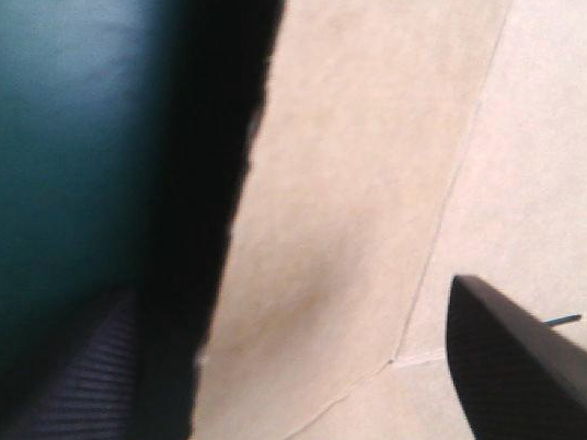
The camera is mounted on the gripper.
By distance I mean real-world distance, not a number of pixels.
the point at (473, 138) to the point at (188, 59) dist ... 102mm
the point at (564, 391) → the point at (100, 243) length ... 93mm
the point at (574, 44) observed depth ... 185mm
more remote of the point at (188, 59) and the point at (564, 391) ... the point at (188, 59)
